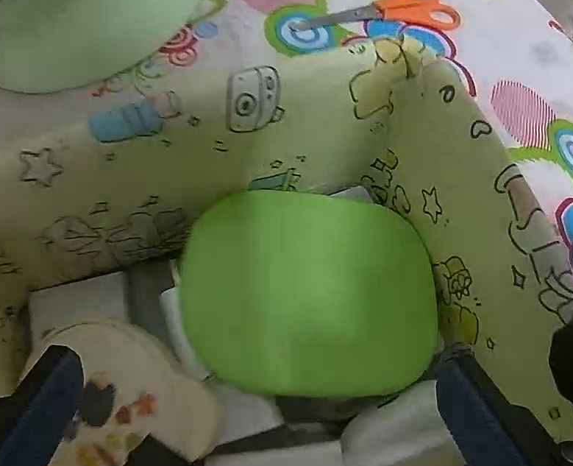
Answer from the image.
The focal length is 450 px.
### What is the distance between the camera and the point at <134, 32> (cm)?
24.7

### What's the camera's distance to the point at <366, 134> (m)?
0.163

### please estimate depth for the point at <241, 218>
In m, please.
0.153

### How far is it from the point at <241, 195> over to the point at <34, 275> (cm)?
8.8

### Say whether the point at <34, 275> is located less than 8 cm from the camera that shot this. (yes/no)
No.

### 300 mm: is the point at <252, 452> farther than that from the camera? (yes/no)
No.

